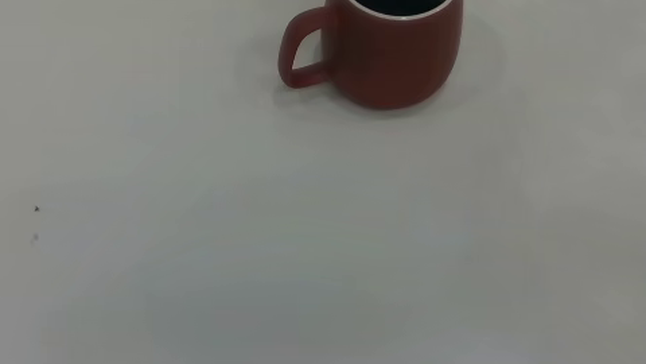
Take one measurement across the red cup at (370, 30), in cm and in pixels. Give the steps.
Real span ≈ 11.5 cm
Edges: (285, 30), (460, 30)
Span in pixels = 460 - 285 = 175 px
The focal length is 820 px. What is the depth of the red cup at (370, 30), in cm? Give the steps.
Depth = focal length × real span / span in pixels = 820 × 11.5 / 175 = 53.9 cm
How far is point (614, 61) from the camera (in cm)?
59.5
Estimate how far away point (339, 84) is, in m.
0.578
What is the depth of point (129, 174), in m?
0.567
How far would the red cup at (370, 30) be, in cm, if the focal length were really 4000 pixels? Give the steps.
Depth = focal length × real span / span in pixels = 4000 × 11.5 / 175 = 262.9 cm
